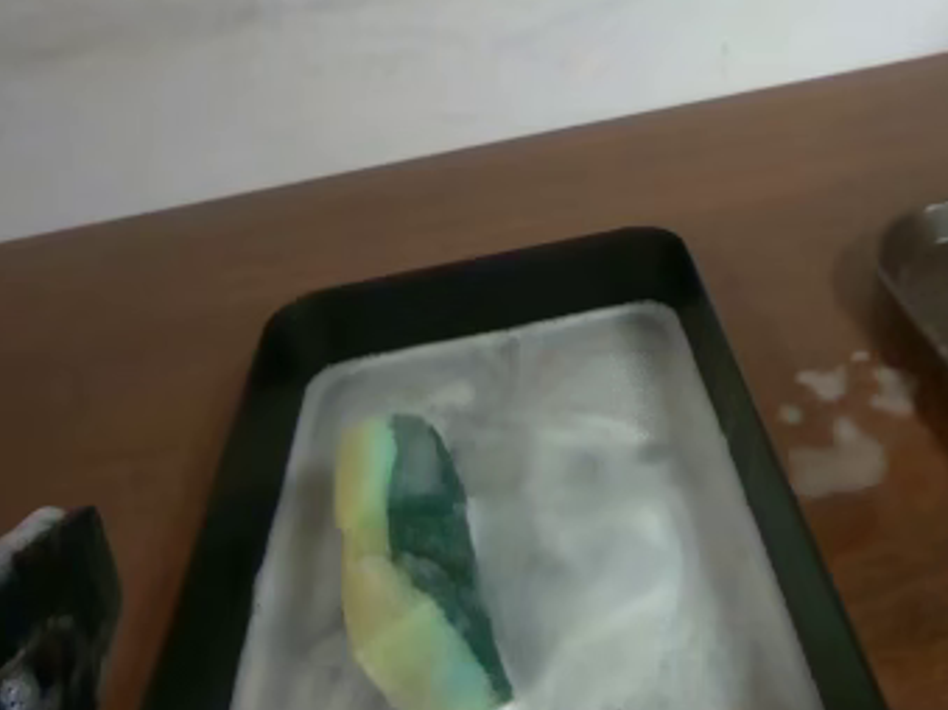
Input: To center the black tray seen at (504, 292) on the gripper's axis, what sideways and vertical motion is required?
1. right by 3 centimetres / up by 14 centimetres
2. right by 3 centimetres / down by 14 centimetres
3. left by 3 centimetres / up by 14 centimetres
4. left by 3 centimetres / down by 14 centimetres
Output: 4. left by 3 centimetres / down by 14 centimetres
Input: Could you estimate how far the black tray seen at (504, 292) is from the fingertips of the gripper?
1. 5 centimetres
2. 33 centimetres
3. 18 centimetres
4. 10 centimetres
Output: 2. 33 centimetres
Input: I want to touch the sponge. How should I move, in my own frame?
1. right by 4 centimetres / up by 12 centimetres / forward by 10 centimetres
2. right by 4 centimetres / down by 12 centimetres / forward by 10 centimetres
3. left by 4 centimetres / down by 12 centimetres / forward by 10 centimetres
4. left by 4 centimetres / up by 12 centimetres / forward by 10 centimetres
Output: 3. left by 4 centimetres / down by 12 centimetres / forward by 10 centimetres
